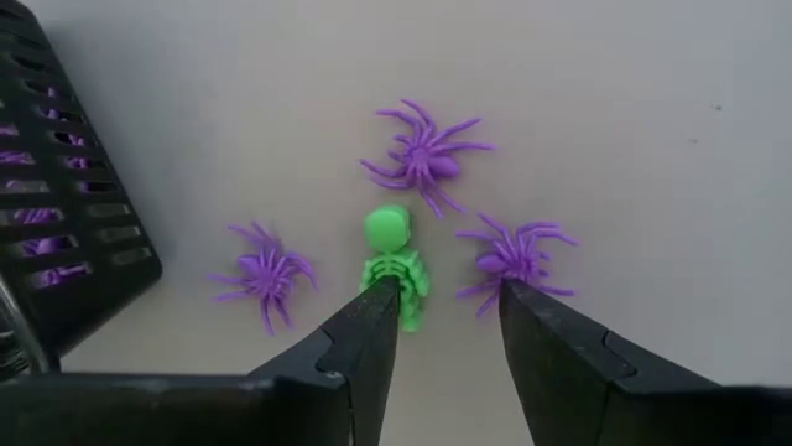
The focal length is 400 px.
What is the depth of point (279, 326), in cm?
13.2
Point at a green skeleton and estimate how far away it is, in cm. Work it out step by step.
Position in the image: (397, 262)
Edges: (365, 265), (423, 269)
Apparent size = sqrt((423 - 365)^2 + (269 - 265)^2) = 58 px
Real size ≈ 1.7 cm
Depth = focal length * real size / apparent size = 400 * 1.7 / 58 = 11.7 cm
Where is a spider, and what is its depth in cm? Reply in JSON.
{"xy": [425, 159], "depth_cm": 11.1}
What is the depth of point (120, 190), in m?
0.126
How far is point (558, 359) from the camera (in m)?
0.069
